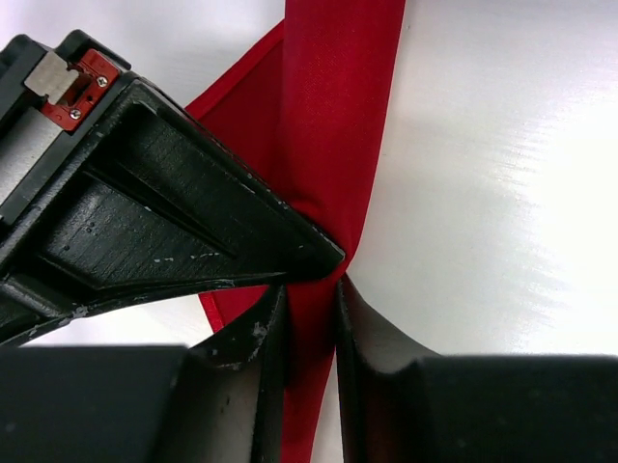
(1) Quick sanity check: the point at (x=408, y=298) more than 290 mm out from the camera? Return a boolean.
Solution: false
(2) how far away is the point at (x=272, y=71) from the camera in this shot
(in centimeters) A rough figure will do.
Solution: 16 cm
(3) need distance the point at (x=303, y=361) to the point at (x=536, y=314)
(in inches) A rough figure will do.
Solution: 3 in
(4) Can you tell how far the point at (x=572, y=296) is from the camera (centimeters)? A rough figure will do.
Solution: 12 cm
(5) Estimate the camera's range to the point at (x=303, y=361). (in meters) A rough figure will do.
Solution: 0.13 m
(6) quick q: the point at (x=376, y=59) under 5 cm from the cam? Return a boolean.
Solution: false
